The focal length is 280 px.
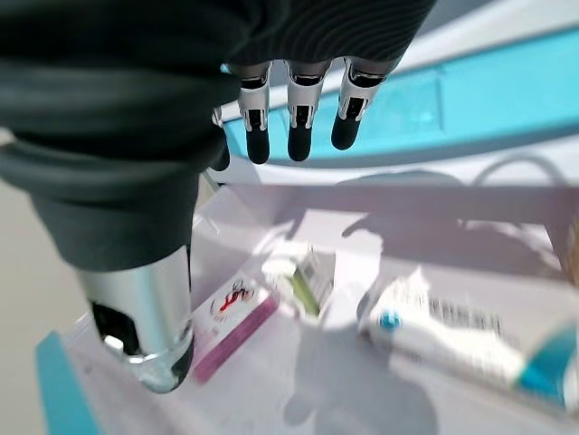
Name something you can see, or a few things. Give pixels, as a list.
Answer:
- small green-and-white box (308, 281)
- pink-and-white box (237, 323)
- open drawer (63, 381)

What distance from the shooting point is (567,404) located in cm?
16.7

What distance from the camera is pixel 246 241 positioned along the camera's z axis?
404 mm

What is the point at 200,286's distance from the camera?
36.2 centimetres

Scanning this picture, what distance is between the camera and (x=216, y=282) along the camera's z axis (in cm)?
37.5

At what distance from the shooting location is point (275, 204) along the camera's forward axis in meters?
0.434

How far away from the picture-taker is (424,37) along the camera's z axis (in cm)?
16.6

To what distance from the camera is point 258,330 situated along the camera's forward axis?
303 mm
